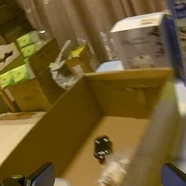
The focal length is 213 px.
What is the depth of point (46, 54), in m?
1.302
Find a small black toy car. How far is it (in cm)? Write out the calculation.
Position in the image: (103, 147)
Edge pixels: (93, 149), (113, 149)
Span in the image = 113 − 93 = 20 px
Real span ≈ 4.0 cm
Distance = focal length × real span / span in the image = 213 × 4.0 / 20 = 42.6 cm
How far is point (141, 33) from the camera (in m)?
0.496
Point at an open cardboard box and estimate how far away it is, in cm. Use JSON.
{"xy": [154, 123], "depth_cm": 29.7}
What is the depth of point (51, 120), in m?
0.414
